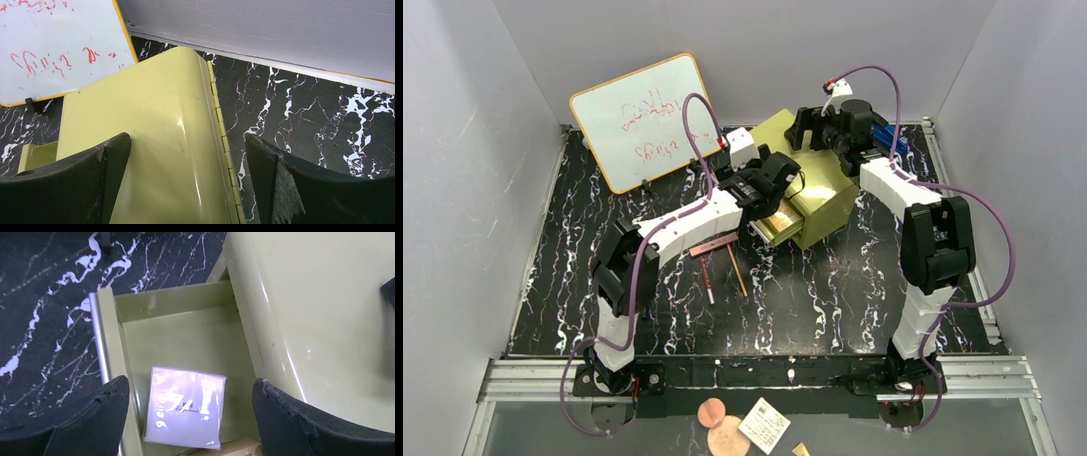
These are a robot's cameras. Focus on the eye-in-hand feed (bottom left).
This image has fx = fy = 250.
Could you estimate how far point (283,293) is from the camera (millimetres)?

Roughly 164 mm from the viewpoint.

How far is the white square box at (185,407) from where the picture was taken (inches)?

7.2 in or so.

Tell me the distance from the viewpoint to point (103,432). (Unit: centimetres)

Point (103,432) sits about 10.6 cm away.

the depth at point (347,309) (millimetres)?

I'd say 164 mm.

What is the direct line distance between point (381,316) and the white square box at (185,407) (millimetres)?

approx 145 mm

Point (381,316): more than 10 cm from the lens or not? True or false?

True.

